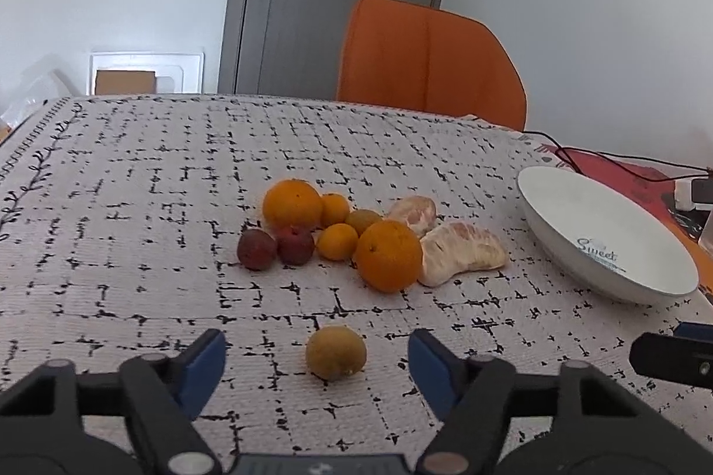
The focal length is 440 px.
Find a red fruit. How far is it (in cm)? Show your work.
Location: (257, 248)
Edge pixels: (237, 245), (276, 254)
Size in pixels = sqrt((276 - 237)**2 + (254 - 245)**2) = 40 px
Actual size ~ 2.3 cm
Distance = focal length * actual size / size in pixels = 440 * 2.3 / 40 = 25.3 cm
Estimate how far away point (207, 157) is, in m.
0.364
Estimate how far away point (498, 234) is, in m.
0.347
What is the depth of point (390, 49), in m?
0.776
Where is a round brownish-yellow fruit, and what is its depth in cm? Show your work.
Location: (334, 351)
Edge pixels: (306, 361), (364, 342)
Size in pixels = sqrt((364 - 306)**2 + (361 - 342)**2) = 61 px
Actual size ~ 2.8 cm
Distance = focal length * actual size / size in pixels = 440 * 2.8 / 61 = 20.2 cm
